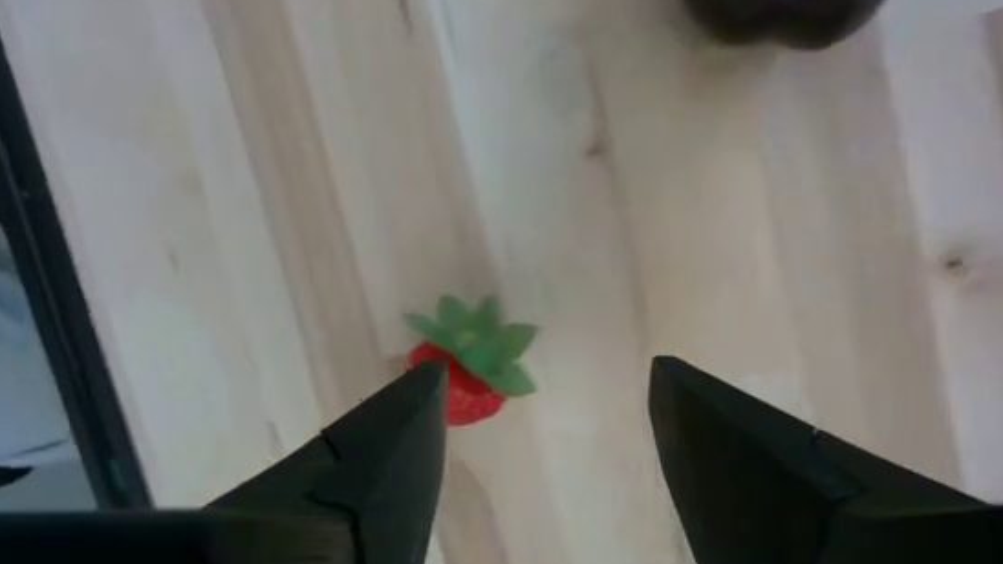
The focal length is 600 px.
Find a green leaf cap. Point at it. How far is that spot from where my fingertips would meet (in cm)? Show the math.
Where the fingertips would meet: pixel (561, 389), depth: about 10.9 cm
Green leaf cap: pixel (471, 368), depth: about 19.7 cm
Ahead = object depth - fingertip depth = 19.7 - 10.9 = 8.8 cm
Right of the fingertips: about -2.1 cm
Down from the fingertips: about 0.8 cm
Straight-line distance = sqrt(ahead^2 + right^2 + down^2) = sqrt(8.8^2 + (-2.1)^2 + 0.8^2) = 9.1 cm
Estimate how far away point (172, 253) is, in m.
0.206
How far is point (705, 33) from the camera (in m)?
0.187
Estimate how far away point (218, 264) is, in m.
0.206
